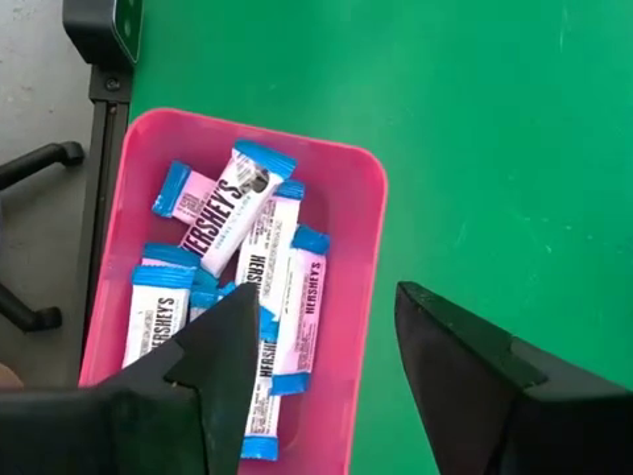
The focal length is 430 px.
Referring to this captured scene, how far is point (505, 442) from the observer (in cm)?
6.5

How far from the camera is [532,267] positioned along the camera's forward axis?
0.308 meters

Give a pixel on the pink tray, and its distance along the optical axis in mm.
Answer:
(367, 251), 222 mm

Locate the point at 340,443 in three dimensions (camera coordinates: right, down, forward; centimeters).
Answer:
(1.1, 10.0, 20.9)

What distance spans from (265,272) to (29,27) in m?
1.156

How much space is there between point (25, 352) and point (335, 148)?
3.510 feet

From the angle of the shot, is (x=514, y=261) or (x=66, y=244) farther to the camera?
(x=66, y=244)

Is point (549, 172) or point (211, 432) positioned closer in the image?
point (211, 432)

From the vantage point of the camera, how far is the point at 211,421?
0.205 feet

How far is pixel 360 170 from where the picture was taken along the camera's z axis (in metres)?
0.224

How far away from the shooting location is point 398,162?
28.9 cm

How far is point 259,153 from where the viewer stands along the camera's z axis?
0.709 ft

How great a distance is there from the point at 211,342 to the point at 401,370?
23.3 centimetres

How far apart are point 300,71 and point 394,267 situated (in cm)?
14.2

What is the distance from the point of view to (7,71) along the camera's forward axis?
989mm

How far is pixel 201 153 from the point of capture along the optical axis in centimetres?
23.9

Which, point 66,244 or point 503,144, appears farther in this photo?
point 66,244

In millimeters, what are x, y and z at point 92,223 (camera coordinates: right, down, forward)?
(-132, -8, 243)
